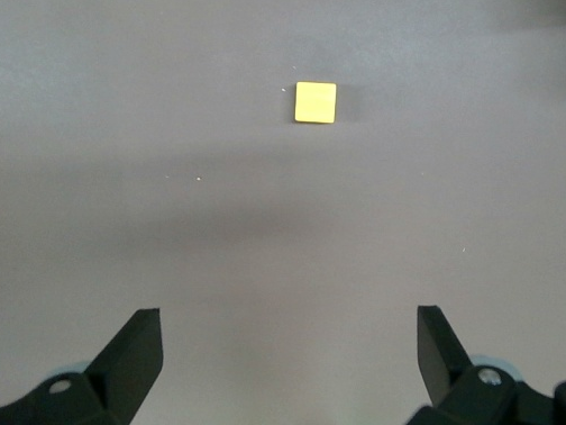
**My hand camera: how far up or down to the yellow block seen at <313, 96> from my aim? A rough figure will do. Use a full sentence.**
Viewed through the wrist-mounted camera, the yellow block seen at <313, 96> is displaced vertically from the gripper's boresight by 9 cm up.

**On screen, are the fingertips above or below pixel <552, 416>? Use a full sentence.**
In the shot, the fingertips are above pixel <552, 416>.

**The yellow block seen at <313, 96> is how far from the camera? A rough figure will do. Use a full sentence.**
From the lens, the yellow block seen at <313, 96> is about 55 cm away.

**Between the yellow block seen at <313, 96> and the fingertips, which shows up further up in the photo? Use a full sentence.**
The yellow block seen at <313, 96> is further up in the photo.

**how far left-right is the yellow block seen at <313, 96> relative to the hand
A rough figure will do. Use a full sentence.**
The side-to-side move that centers the gripper on the yellow block seen at <313, 96> is 1 cm to the right.

